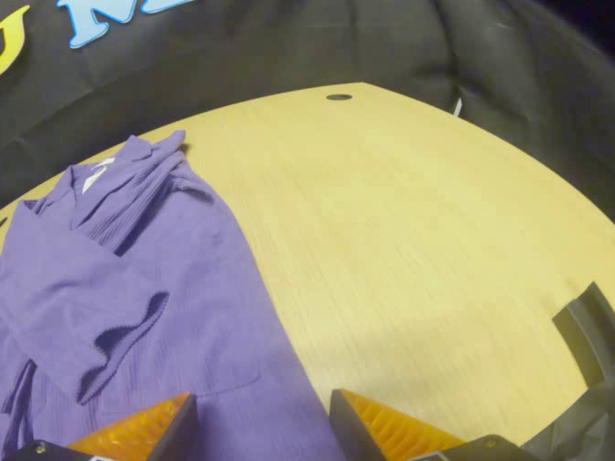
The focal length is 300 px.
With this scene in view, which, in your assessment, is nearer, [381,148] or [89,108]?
[381,148]

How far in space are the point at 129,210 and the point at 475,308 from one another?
32.7 cm

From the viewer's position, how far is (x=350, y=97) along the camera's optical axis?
0.562 meters

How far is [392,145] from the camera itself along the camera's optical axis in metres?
0.356

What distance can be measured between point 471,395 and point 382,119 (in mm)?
442

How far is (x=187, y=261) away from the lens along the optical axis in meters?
0.219

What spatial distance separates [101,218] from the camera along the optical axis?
0.265 metres

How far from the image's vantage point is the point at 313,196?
0.918ft

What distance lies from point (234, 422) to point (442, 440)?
0.354ft

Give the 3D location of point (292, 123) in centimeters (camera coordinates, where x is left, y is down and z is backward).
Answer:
(1.8, -20.1, -45.3)

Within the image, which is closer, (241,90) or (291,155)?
(291,155)

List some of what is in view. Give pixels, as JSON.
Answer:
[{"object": "white tag", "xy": [98, 172]}]

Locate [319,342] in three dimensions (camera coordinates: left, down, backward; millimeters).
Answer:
(-9, 75, -162)

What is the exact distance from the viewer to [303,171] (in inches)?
12.54

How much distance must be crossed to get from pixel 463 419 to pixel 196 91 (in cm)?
75.9

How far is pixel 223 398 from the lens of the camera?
0.132 metres

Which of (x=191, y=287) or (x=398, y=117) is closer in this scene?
(x=191, y=287)

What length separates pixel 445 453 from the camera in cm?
5.9
